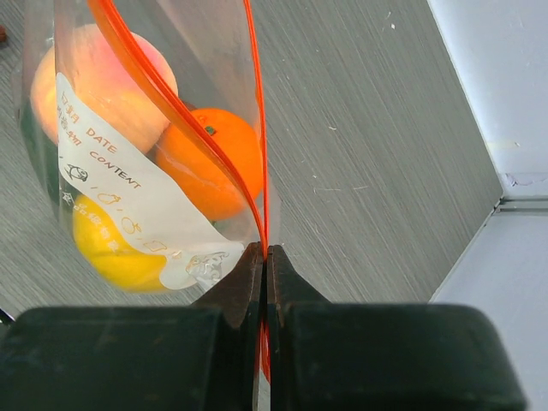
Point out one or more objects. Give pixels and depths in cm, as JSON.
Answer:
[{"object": "white label", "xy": [111, 180], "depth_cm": 14.5}]

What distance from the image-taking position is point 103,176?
14.4cm

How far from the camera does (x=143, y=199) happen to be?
0.151m

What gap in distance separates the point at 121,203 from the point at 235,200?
0.078 meters

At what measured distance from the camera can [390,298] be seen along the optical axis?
1.653 ft

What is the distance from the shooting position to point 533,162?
628mm

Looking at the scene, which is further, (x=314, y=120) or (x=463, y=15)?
(x=463, y=15)

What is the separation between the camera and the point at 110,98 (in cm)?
18.1

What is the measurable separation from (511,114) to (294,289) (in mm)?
696

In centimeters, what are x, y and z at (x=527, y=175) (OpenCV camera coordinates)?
(50.4, -6.7, 65.0)

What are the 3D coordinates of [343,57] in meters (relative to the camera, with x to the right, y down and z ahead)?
(0.102, -0.209, 0.461)

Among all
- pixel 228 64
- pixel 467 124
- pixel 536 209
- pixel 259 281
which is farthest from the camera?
pixel 536 209

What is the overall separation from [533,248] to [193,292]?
0.598 m

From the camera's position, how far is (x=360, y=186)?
1.558ft

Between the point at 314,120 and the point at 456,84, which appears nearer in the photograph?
the point at 314,120

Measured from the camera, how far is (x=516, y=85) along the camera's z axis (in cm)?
56.9

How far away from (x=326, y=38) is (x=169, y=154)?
1.124 ft

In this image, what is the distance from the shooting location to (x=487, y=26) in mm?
544
